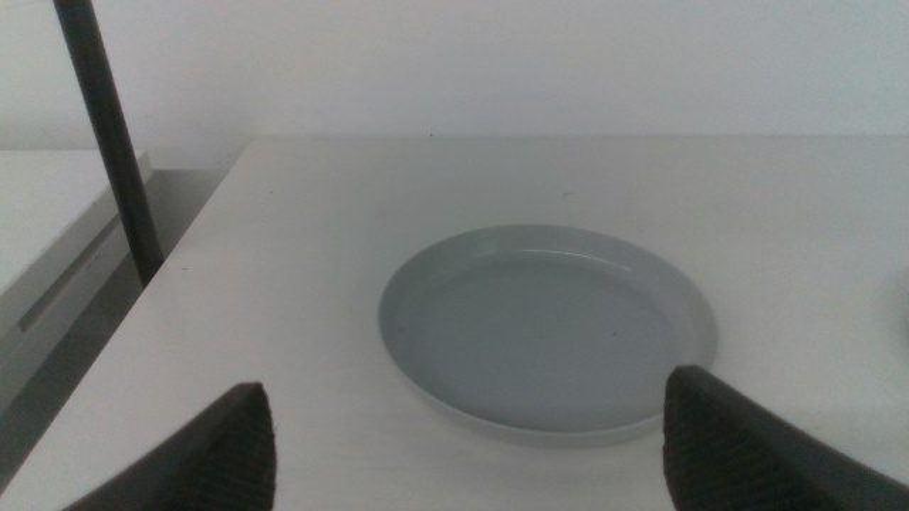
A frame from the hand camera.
The gripper's remaining advance to be level with the grey bowl at (544, 321) is 24.6 cm.
To be level with the dark pole at (128, 172), the gripper must still advance 29.5 cm.
Measured against the claw, the dark pole at (128, 172) lies left.
